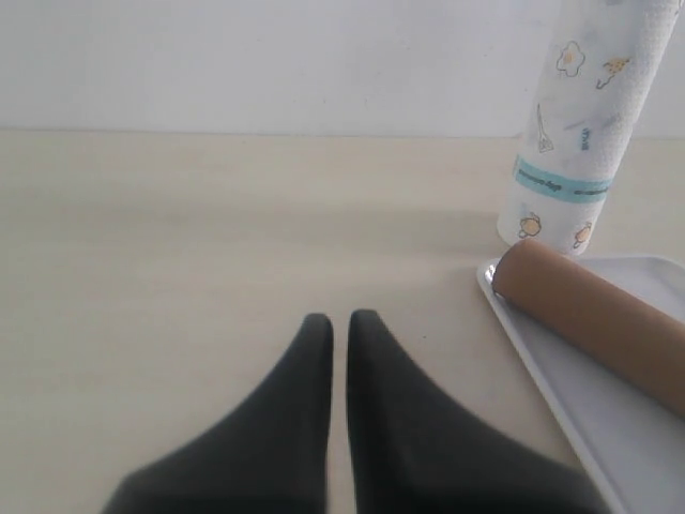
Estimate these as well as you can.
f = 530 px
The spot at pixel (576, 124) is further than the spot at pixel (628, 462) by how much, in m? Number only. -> 0.120
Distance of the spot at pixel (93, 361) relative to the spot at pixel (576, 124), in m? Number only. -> 0.385
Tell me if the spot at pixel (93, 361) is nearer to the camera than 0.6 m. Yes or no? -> yes
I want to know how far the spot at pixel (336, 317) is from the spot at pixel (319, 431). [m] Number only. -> 0.311
